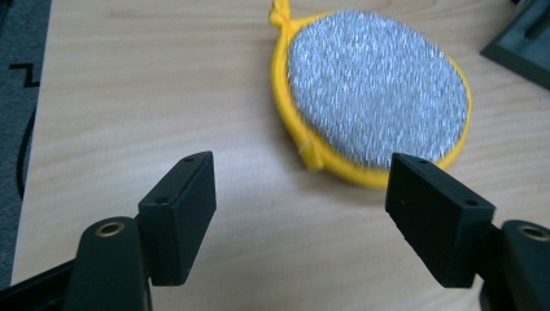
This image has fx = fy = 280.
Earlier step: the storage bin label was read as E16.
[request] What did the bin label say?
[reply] The storage bin label said E16.
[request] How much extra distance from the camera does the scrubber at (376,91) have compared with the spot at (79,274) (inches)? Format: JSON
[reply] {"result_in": 4.0}
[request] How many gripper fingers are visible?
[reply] Two
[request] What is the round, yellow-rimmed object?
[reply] A scrubber with a silvery pad
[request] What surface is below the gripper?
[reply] A light wooden tabletop
